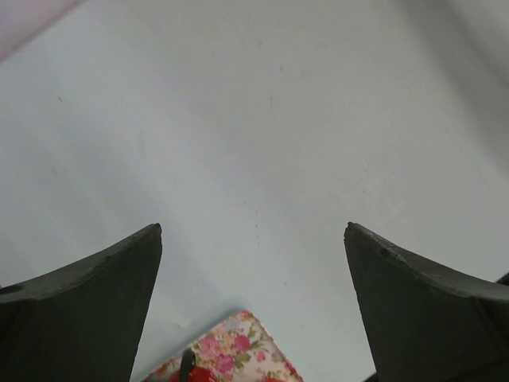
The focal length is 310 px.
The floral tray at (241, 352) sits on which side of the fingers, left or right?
left

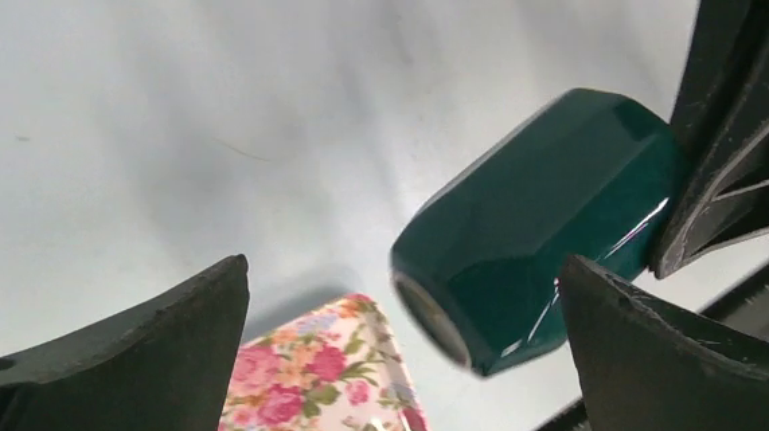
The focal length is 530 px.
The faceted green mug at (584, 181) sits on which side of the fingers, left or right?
right

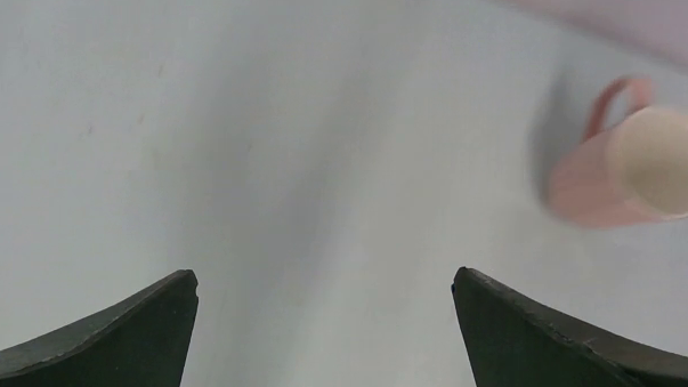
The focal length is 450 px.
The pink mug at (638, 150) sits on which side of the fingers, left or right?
right

